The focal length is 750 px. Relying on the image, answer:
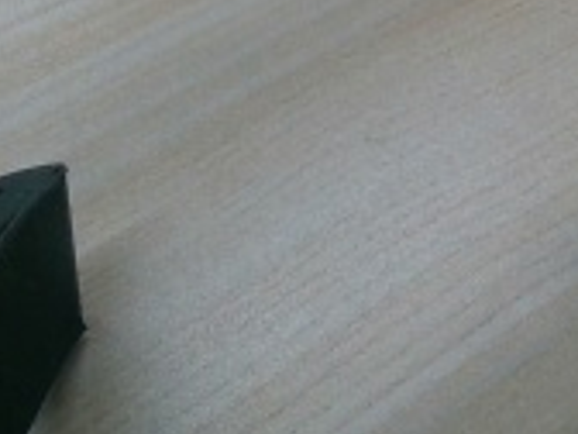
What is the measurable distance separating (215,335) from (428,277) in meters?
0.033

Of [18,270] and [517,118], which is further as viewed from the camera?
[517,118]

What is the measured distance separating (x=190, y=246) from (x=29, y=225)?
38 mm

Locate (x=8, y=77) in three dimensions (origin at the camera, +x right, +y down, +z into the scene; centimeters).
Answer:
(-4.8, -2.4, 12.8)

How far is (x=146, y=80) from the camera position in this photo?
0.127 m

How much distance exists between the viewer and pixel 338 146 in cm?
12.1

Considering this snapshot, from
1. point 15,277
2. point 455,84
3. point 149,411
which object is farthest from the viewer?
point 455,84

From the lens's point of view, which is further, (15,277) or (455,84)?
(455,84)

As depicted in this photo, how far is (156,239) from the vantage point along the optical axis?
4.54 inches

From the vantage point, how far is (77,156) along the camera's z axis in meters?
0.121

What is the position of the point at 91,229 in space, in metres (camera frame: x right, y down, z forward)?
(-0.030, 0.002, 0.116)

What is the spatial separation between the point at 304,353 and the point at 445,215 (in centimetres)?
3.1

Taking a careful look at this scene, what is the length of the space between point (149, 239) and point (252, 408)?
3.0 centimetres

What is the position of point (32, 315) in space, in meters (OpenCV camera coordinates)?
(-0.027, 0.010, 0.081)

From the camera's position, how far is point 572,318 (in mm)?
109

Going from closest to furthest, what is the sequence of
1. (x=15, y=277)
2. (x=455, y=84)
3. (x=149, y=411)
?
(x=15, y=277)
(x=149, y=411)
(x=455, y=84)

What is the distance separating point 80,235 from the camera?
116 millimetres

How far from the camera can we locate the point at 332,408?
105 millimetres

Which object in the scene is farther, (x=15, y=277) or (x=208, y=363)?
(x=208, y=363)

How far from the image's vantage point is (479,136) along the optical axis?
0.122 m

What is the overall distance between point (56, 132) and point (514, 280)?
0.076 metres

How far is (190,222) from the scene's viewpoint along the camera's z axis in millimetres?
117
